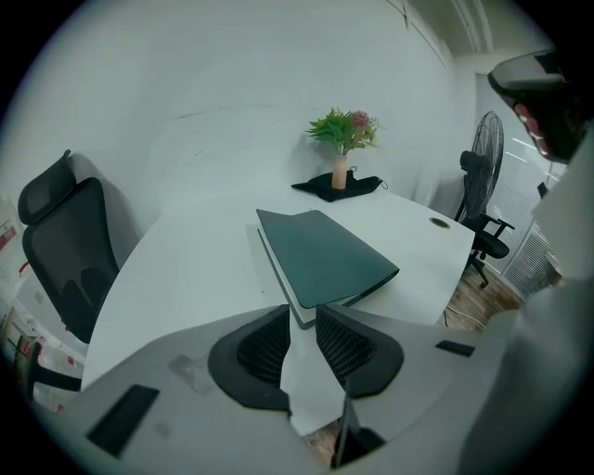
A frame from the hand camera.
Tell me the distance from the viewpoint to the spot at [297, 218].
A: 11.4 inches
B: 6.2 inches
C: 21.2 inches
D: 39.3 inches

A

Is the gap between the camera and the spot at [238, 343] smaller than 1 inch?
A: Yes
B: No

B

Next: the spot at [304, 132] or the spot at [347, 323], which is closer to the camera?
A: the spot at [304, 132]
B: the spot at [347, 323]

B

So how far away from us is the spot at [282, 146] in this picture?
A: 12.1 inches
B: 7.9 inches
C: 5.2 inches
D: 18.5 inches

D

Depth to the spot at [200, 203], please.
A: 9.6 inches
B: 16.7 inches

B

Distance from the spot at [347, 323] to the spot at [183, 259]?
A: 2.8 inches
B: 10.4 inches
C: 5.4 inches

B

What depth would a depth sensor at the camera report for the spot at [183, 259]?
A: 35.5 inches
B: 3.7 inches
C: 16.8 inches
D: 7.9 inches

D

